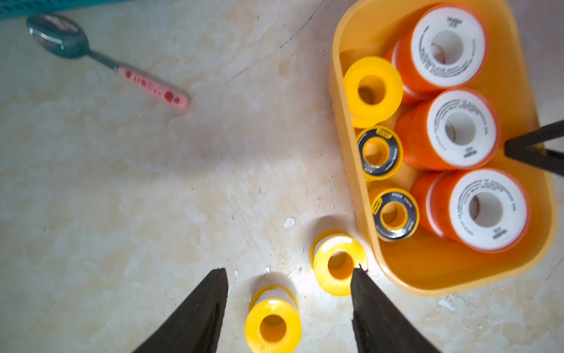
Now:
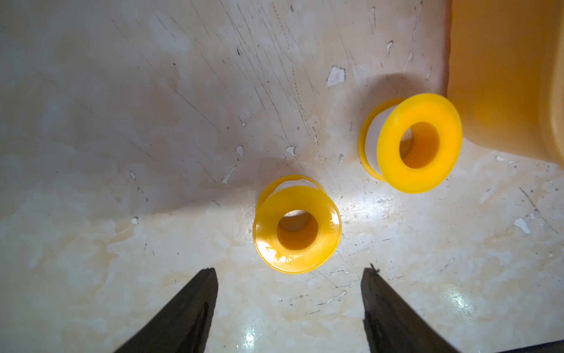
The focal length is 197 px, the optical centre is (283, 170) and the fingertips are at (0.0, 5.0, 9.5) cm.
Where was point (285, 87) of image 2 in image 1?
[261, 233]
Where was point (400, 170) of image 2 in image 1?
[331, 282]
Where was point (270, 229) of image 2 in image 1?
[255, 330]
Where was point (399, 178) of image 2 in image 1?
[331, 287]
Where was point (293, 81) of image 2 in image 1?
[265, 228]
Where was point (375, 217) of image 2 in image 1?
[331, 309]
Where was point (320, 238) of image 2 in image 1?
[288, 334]
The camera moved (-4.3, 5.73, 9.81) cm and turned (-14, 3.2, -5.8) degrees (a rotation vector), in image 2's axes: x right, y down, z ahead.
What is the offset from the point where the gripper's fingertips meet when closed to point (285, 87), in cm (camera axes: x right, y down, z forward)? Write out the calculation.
Same point in image 1: (261, 233)
Lens distortion: small, but non-square pixels can throw off triangulation
Estimated depth ~ 12.9 cm
Right of the camera ~ 0.2 cm
Down from the camera ~ -5.1 cm
From the fingertips = (right, down, depth) - fingertips = (0.2, -5.1, 12.9) - (0.0, 5.0, 9.5) = (0.2, -10.1, 3.4) cm
Between the fingers? no
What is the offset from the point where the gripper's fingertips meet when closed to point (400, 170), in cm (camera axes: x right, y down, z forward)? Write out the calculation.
Same point in image 1: (331, 282)
Lens distortion: small
Corrected for the turn = (331, 282) rotated by (14, -3.2, 5.8) degrees = (307, 228)
Shift in x = 307 - 400 = -93 px
Pixels from centre = 307 - 283 = 24 px
Depth = (focal length * move right - pixels from centre * move ahead) / shift = (197 * (-4.3) - 24 * 9.81) / (-93) = (-847.1 - 235.44) / (-93) = -1082.54 / (-93) = 11.6 cm
Right of the camera = (x - centre x) * depth / focal length = (400 - 283) * 11.6 / 197 = 6.9 cm
Down from the camera = (y - centre y) * depth / focal length = (170 - 170) * 11.6 / 197 = 0.0 cm
From the fingertips = (right, down, depth) - fingertips = (6.9, 0.0, 11.6) - (0.0, 5.0, 9.5) = (6.9, -5.0, 2.1) cm
Between the fingers? no
